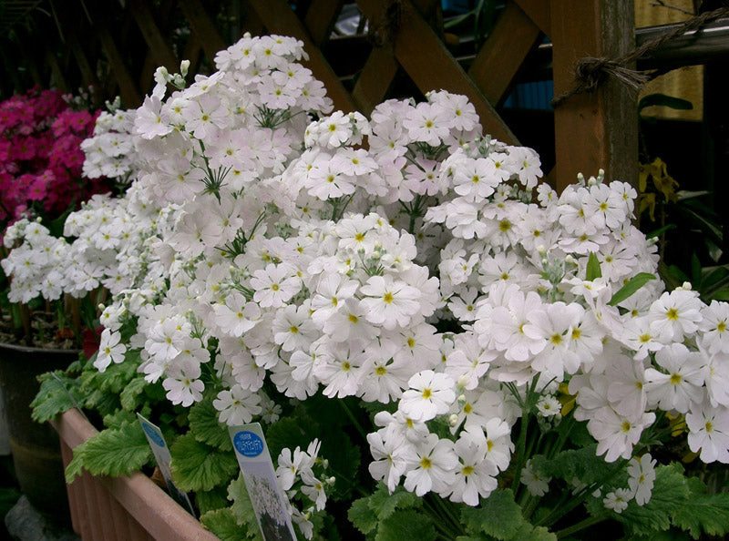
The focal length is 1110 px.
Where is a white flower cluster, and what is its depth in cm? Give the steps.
Pixel: (395, 273)
Edge pixels: (131, 191), (728, 392)
Size in pixels = √((728 − 131)² + (392 − 191)²) = 630 px
True size ≈ 45.6 cm
Depth = focal length × true size / size in pixels = 1110 × 45.6 / 630 = 80.3 cm
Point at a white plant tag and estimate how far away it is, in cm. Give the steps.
Pixel: (164, 462)
Edge pixels: (138, 413), (195, 517)
Size in pixels = √((195 − 138)² + (517 − 413)²) = 119 px
True size ≈ 9.5 cm
Depth = focal length × true size / size in pixels = 1110 × 9.5 / 119 = 88.6 cm
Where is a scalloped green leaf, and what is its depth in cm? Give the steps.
Pixel: (116, 451)
Edge pixels: (74, 457), (148, 443)
Size in pixels = √((148 − 74)² + (457 − 443)²) = 75 px
True size ≈ 6.3 cm
Depth = focal length × true size / size in pixels = 1110 × 6.3 / 75 = 93.2 cm
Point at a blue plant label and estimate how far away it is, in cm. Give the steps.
Pixel: (261, 483)
Edge pixels: (242, 424), (282, 540)
Size in pixels = √((282 − 242)² + (540 − 424)²) = 123 px
True size ≈ 8.5 cm
Depth = focal length × true size / size in pixels = 1110 × 8.5 / 123 = 76.7 cm
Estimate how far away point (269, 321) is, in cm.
78.7
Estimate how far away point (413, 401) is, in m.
0.676
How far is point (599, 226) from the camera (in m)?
0.807
